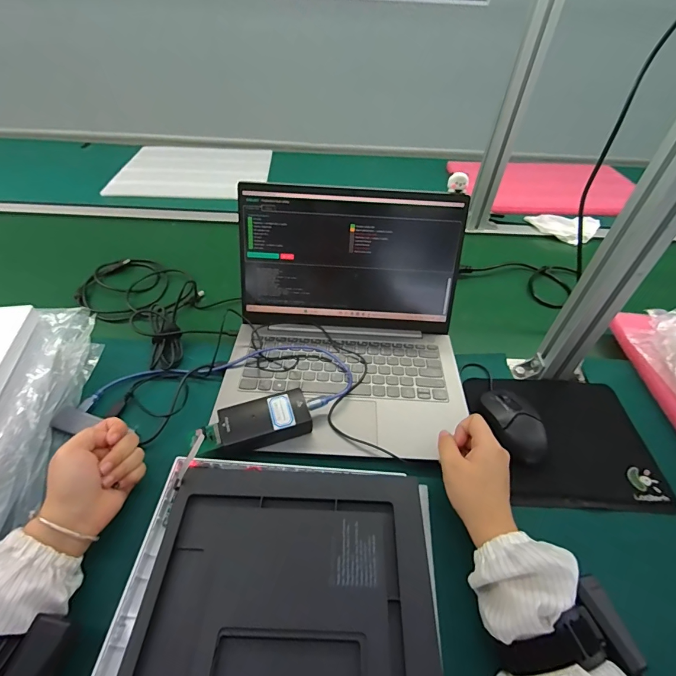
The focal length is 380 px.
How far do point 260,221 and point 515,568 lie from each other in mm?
497

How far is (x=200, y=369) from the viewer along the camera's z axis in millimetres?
524

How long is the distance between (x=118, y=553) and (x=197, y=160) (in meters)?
1.015

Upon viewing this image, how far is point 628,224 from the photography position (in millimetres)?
396

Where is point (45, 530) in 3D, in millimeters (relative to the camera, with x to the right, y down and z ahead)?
(-256, 168, 334)

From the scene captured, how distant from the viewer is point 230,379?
0.520m

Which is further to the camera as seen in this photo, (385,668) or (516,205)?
(516,205)

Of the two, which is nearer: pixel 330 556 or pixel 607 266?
pixel 330 556

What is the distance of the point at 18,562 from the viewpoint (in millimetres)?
314

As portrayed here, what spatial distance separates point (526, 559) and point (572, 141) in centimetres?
220.3

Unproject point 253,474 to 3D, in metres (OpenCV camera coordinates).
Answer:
(-0.091, 0.146, 0.408)

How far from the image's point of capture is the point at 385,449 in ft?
1.483

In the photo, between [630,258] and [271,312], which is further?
[271,312]

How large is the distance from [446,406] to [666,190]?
0.317 meters

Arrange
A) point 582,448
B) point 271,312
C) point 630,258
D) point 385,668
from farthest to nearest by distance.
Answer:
point 271,312, point 582,448, point 630,258, point 385,668

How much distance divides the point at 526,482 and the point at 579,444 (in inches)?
3.83

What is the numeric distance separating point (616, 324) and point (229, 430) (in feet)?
2.076

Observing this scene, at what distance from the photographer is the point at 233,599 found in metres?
0.327

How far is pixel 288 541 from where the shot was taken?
362mm

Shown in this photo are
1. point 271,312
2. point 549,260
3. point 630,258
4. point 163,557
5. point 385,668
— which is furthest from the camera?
point 549,260

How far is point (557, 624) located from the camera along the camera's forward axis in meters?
0.299

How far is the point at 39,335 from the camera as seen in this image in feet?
1.566

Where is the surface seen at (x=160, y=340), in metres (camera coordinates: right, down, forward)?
(-0.259, 0.003, 0.556)
